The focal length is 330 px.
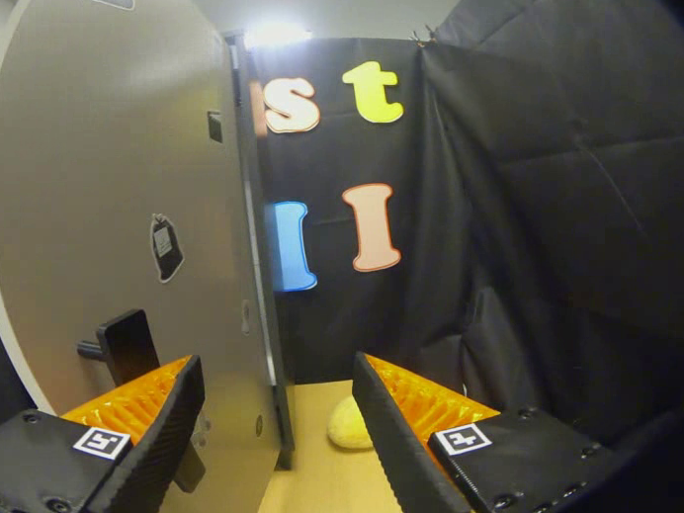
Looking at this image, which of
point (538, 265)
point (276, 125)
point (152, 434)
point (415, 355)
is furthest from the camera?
point (415, 355)

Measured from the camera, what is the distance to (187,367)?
12.6 centimetres

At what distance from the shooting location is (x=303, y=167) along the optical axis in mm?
888

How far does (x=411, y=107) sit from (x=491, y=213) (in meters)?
0.489

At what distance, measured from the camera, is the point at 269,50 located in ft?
2.664

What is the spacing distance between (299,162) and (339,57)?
18.64 inches

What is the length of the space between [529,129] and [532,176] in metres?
0.117

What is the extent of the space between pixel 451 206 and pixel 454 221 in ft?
0.189

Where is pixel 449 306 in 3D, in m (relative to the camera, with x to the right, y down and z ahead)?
(0.364, 0.193, 1.012)

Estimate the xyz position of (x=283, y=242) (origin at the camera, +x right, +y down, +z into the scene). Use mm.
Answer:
(-162, -43, 863)

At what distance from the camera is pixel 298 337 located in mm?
935

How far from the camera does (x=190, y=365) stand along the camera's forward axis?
0.423 ft

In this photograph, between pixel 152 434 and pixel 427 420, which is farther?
pixel 427 420

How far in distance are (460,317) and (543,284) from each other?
1.210 feet

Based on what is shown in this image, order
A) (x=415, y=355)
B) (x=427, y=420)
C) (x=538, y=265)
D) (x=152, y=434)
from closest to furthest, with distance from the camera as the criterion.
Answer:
(x=152, y=434)
(x=427, y=420)
(x=538, y=265)
(x=415, y=355)

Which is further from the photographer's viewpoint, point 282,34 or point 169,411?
point 282,34

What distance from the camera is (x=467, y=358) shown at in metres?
0.985

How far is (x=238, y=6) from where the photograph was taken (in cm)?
75.5

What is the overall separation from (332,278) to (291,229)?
21.1 cm

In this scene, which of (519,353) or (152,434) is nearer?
(152,434)

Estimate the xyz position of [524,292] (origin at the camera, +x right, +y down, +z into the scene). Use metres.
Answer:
(0.512, 0.121, 0.773)

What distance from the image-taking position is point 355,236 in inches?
37.81

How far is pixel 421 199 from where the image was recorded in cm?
100.6
